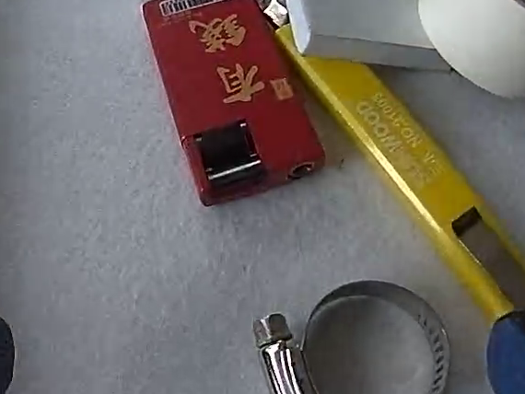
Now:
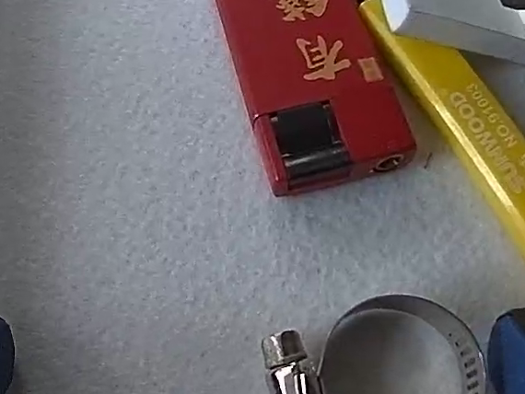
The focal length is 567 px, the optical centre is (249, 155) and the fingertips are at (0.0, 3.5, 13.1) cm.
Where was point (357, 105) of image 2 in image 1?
[271, 122]
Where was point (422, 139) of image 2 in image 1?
[330, 147]
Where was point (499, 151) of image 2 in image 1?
[403, 151]
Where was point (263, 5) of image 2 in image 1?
[189, 39]
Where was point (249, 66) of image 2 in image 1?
[177, 95]
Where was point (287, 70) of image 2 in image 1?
[209, 96]
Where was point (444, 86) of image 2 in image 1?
[351, 98]
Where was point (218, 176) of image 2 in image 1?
[156, 192]
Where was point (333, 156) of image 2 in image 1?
[251, 167]
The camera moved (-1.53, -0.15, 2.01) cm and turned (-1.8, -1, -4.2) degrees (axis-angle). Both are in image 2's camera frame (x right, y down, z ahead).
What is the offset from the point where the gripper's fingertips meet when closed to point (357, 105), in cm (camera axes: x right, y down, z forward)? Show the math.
In image 1: (271, 122)
Lens distortion: small
Without the rotation = (271, 122) rotated by (1.8, 1, 4.2) degrees = (284, 106)
Parallax in x = 284 − 357 = -73 px
Pixels from centre = 284 − 249 = 35 px
Depth = (focal length × move right − pixels from centre × move ahead) / parallax = (567 × (-1.53) − 35 × 2.01) / (-73) = (-867.51 − 70.35) / (-73) = -937.86 / (-73) = 12.8 cm
Right of the camera = (x − centre x) × depth / focal length = (357 − 249) × 12.8 / 567 = 2.4 cm
Down from the camera = (y − centre y) × depth / focal length = (105 − 155) × 12.8 / 567 = -1.1 cm
Offset = (right, down, depth) − fingertips = (2.4, -1.1, 12.8) − (0.0, 3.5, 13.1) = (2.4, -4.6, -0.3) cm
Is that point where the fingertips would close? no
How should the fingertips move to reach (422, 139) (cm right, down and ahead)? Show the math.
In image 1: (330, 147)
Lens distortion: small
Without the rotation = (330, 147) rotated by (1.8, 1, 4.2) degrees = (341, 135)
Parallax in x = 341 − 422 = -81 px
Pixels from centre = 341 − 249 = 92 px
Depth = (focal length × move right − pixels from centre × move ahead) / parallax = (567 × (-1.53) − 92 × 2.01) / (-81) = (-867.51 − 184.92) / (-81) = -1052.43 / (-81) = 13.0 cm
Right of the camera = (x − centre x) × depth / focal length = (422 − 249) × 13.0 / 567 = 4.0 cm
Down from the camera = (y − centre y) × depth / focal length = (139 − 155) × 13.0 / 567 = -0.4 cm
Offset = (right, down, depth) − fingertips = (4.0, -0.4, 13.0) − (0.0, 3.5, 13.1) = (4.0, -3.9, -0.1) cm
Is that point where the fingertips would close? no
